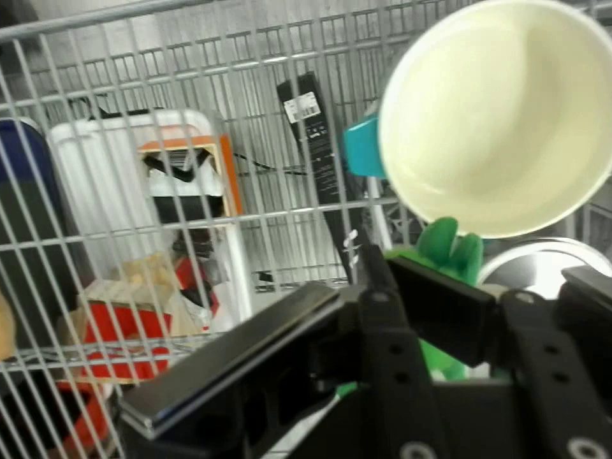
- how far away is the spot at pixel (x=443, y=428) from the camera in this shot
- 7.7 cm
- how far away is the spot at pixel (x=427, y=85) from the camera in this shot
- 29.8 cm
- how far away is the spot at pixel (x=414, y=67) from the camera in this shot
- 28.2 cm
